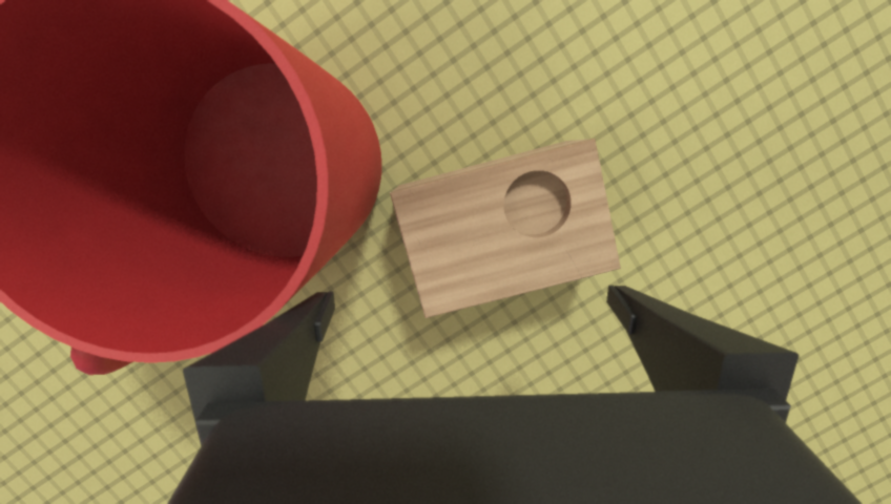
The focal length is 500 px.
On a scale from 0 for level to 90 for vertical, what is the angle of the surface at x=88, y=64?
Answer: 90°.
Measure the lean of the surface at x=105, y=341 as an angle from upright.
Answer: 1°.
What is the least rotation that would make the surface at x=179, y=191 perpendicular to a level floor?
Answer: 1°.
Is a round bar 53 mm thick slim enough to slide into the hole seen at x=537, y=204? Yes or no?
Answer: No.
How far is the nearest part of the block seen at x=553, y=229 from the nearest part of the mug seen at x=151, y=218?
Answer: 8 mm.
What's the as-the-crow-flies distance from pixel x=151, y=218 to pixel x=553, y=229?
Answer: 158 mm.
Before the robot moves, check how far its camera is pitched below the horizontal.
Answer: 79°.
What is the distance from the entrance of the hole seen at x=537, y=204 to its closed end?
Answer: 8 mm.
